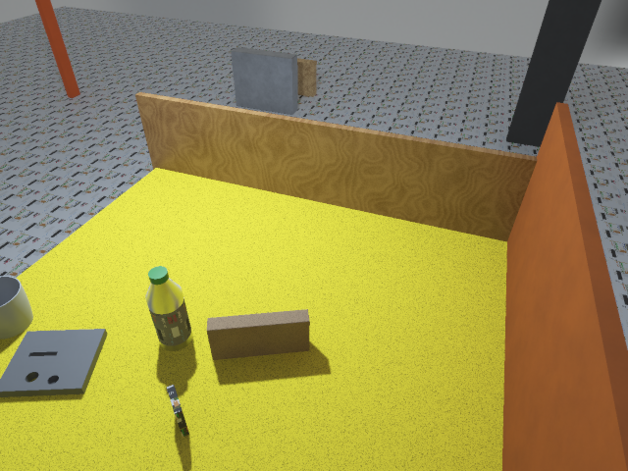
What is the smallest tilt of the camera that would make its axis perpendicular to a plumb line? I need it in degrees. 39
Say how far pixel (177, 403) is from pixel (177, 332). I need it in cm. 15.1
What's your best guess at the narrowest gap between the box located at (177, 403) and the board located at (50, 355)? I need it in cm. 15.5
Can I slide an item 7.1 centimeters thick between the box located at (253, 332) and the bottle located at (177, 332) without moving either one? no
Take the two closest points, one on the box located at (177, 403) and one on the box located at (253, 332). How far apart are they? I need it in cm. 9.6
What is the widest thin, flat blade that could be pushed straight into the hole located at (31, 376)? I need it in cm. 2.0
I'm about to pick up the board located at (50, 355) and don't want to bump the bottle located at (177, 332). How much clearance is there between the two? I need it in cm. 9.7
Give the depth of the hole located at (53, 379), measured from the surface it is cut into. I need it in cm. 1.1
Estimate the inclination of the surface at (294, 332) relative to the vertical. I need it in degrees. 0
